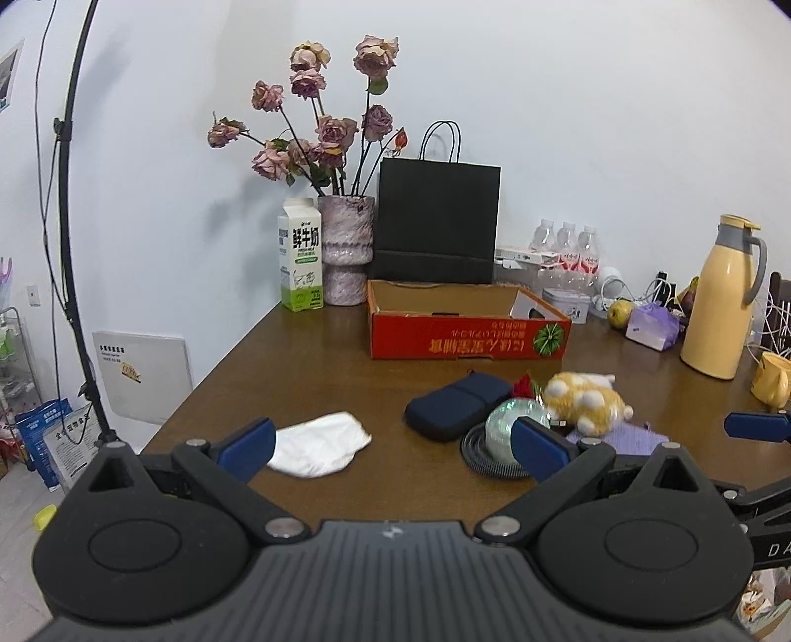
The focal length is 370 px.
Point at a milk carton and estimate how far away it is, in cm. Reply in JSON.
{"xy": [300, 254], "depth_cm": 73.0}
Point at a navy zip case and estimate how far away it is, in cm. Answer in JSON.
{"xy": [457, 403], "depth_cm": 39.4}
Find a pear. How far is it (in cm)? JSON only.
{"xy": [620, 312], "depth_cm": 73.9}
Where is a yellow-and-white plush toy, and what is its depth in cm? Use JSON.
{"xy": [585, 400], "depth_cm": 34.5}
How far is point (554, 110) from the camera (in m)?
0.751
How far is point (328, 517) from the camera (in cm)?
26.7
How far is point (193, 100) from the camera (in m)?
0.749
